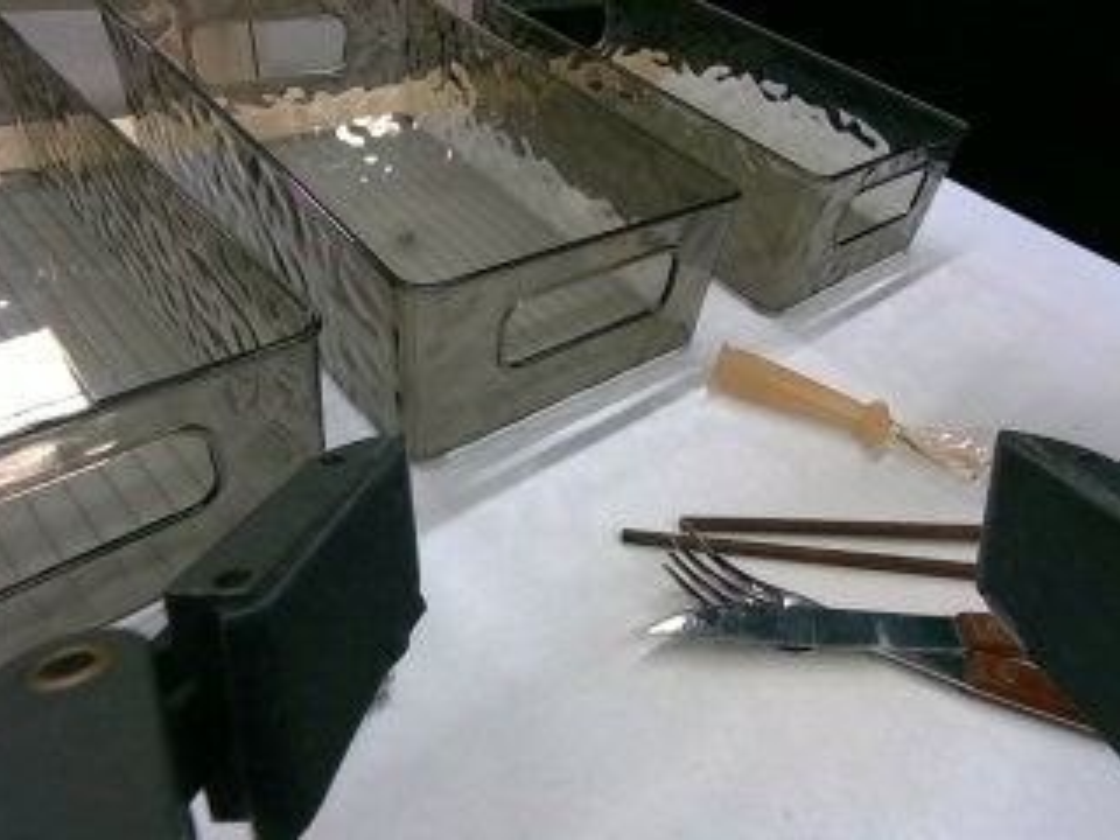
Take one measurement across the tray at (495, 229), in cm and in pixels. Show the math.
True size ≈ 26.6 cm
Edge pixels: (114, 38), (642, 363)
Apparent size = sqrt((642 - 114)^2 + (363 - 38)^2) = 620 px
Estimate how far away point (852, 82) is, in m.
0.458
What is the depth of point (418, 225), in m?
0.379
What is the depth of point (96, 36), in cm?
36.3
